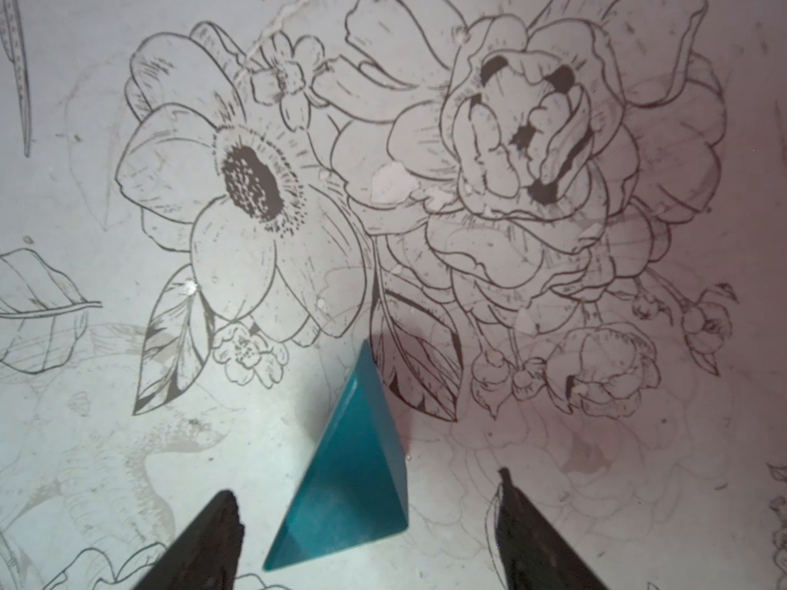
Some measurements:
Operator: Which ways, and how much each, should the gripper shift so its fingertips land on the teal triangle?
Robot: left by 0.5 cm; up by 0.6 cm; forward by 0.4 cm
